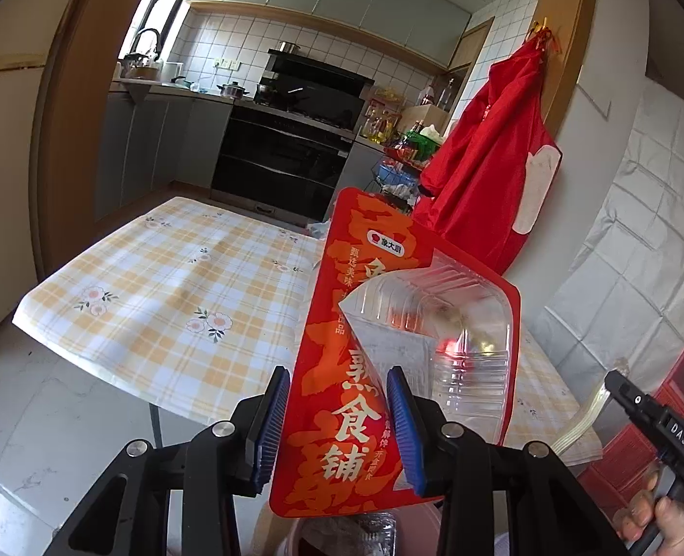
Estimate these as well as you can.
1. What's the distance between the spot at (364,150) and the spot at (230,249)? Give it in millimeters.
1651
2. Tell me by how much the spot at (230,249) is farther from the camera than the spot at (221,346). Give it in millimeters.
230
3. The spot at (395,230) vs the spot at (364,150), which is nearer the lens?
spot at (395,230)
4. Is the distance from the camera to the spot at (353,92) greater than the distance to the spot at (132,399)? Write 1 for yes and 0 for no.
1
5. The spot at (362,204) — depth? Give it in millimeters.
121
